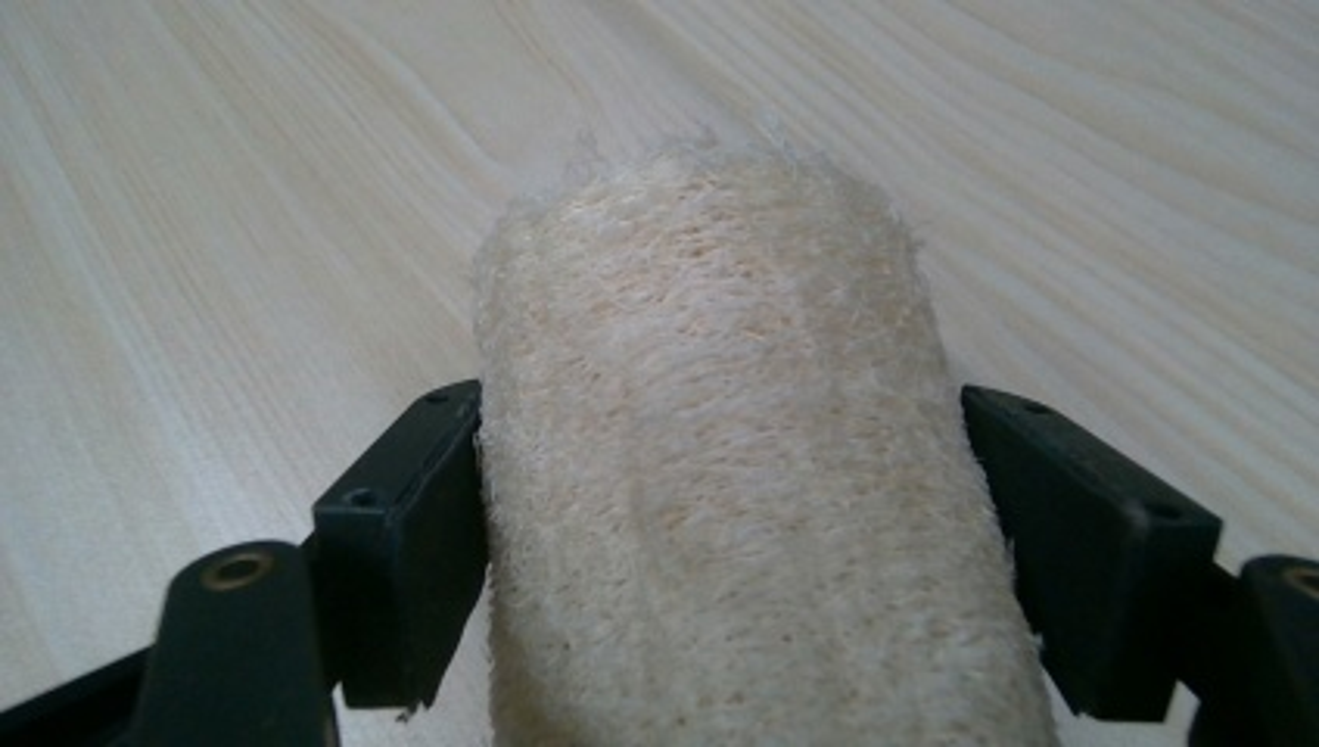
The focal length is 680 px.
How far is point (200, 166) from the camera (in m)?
0.165
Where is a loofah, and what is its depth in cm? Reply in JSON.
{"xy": [748, 558], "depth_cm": 6.3}
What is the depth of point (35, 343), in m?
0.146
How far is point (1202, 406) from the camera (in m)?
0.137
